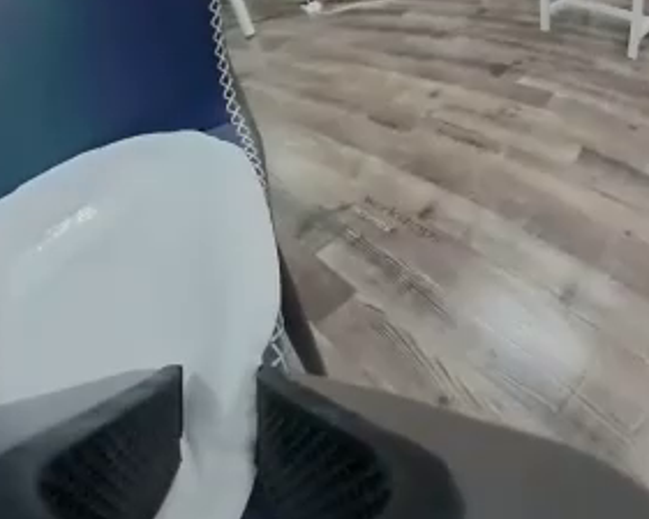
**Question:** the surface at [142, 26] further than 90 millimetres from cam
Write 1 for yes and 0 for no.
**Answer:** 1

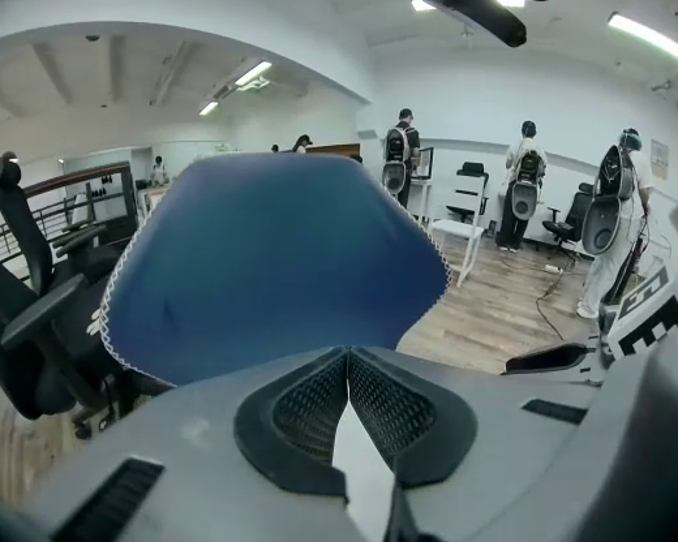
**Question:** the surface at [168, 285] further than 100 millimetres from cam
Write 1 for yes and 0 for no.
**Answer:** 1

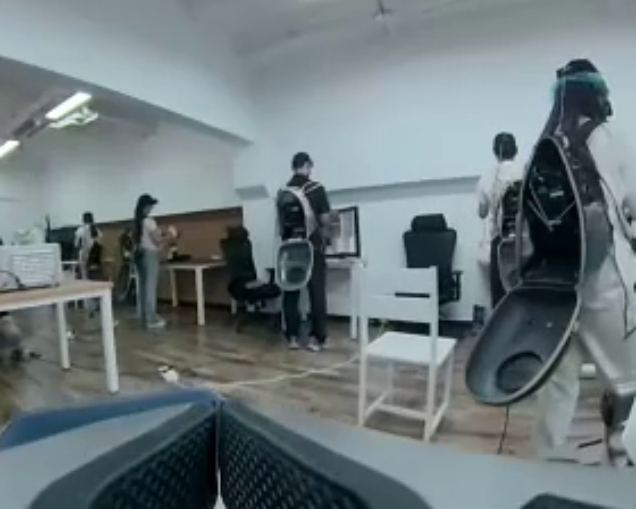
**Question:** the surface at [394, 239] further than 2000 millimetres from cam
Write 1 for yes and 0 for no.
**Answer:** 1

